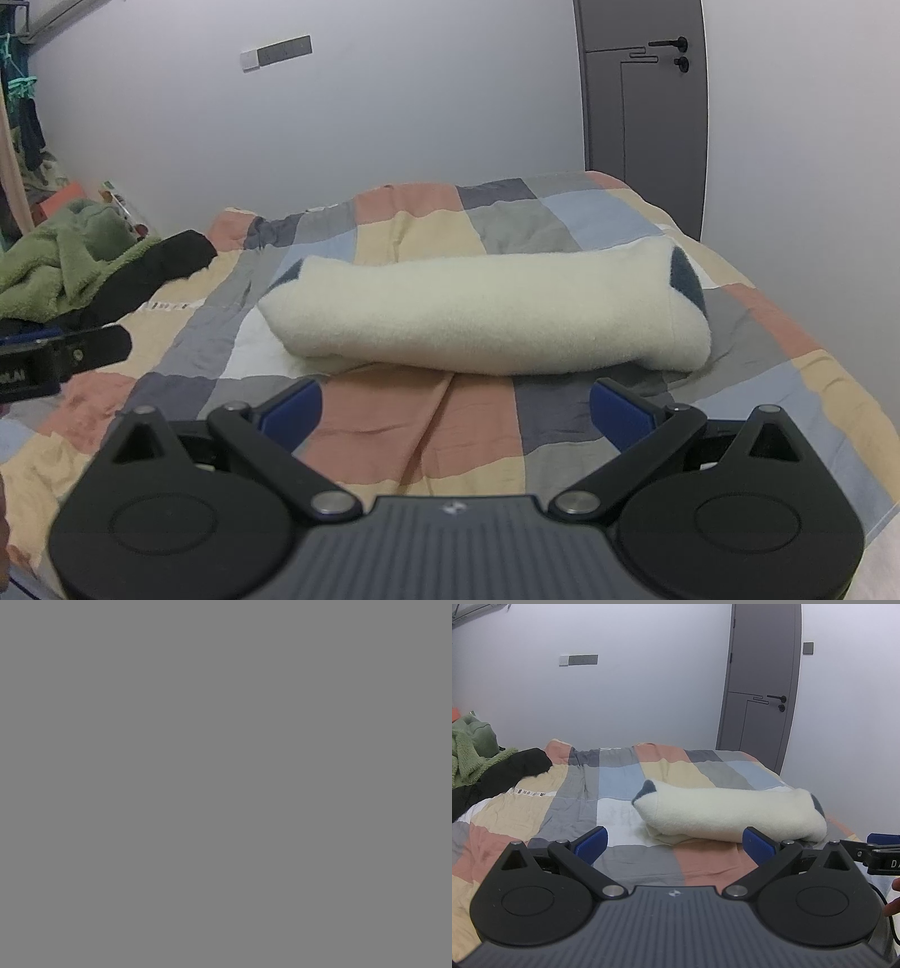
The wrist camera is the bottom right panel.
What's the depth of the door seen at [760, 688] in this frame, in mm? 1409
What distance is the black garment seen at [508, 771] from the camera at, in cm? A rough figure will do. 58
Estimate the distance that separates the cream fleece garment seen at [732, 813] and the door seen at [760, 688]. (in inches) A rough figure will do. 54
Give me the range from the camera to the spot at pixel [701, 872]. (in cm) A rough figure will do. 39
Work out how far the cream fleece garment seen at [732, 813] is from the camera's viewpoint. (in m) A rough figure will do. 0.43
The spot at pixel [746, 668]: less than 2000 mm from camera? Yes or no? yes
